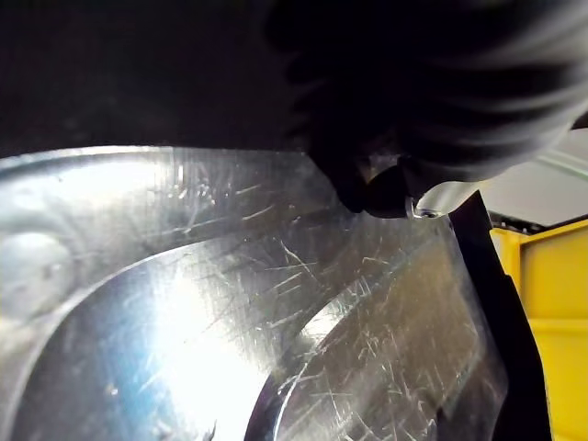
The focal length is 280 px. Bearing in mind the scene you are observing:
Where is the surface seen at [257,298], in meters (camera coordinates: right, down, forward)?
(-0.014, 0.022, 0.088)

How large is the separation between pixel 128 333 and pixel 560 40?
0.097 m

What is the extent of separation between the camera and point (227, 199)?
85mm

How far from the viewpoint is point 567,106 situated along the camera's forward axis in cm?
4.5

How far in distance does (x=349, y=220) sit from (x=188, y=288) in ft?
0.215

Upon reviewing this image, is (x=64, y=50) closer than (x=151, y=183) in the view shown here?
Yes

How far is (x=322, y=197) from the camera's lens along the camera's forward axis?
103mm

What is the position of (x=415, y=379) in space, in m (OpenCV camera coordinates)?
(0.056, 0.073, 0.136)

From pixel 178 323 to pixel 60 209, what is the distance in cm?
3.9

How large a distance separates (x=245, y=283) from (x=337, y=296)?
0.039 metres

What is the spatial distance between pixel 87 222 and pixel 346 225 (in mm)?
83

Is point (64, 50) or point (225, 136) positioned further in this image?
point (225, 136)

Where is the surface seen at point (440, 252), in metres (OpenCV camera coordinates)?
(0.085, 0.014, 0.170)

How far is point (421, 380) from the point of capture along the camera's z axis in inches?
5.48

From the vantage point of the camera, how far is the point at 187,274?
0.252 ft

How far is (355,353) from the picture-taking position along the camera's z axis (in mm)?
110

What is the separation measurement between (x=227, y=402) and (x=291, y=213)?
0.196ft

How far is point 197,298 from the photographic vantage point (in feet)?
0.254

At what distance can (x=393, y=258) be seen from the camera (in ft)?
0.439

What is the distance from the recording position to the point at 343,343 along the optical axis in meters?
0.106

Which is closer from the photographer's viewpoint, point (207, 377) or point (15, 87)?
point (15, 87)
